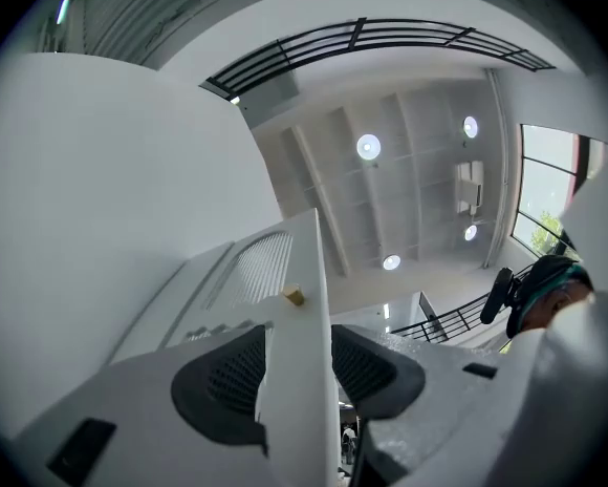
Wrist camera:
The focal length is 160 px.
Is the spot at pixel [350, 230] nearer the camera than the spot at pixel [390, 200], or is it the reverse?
The closer one is the spot at pixel [390, 200].
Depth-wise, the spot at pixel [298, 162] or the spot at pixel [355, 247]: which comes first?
The spot at pixel [298, 162] is nearer the lens.
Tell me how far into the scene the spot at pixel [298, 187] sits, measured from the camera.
Depth: 14.2 ft.
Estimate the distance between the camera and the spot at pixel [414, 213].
About 13.9 ft from the camera.
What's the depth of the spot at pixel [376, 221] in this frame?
Somewhere near 14.9 ft.
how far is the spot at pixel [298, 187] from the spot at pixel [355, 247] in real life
Close to 8.7 ft.
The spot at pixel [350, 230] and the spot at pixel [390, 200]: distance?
It comes to 4.8 ft.
